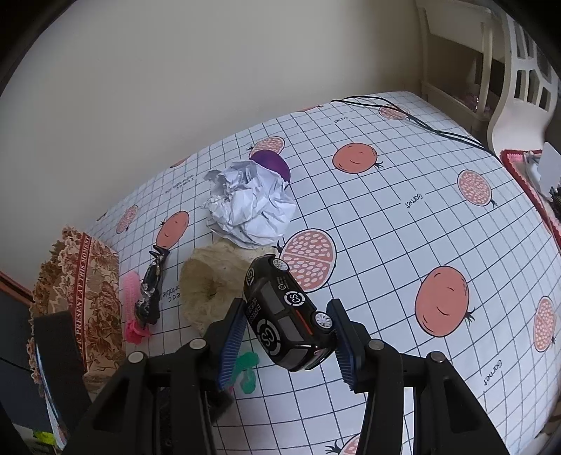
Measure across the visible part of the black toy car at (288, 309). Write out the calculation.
Real span ≈ 3.3 cm
Edge pixels: (256, 336), (307, 295)
Span in pixels = sqrt((307 - 256)^2 + (336 - 295)^2) = 65 px
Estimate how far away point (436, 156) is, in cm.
24.2
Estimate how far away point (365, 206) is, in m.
0.234
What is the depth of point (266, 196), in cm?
19.5
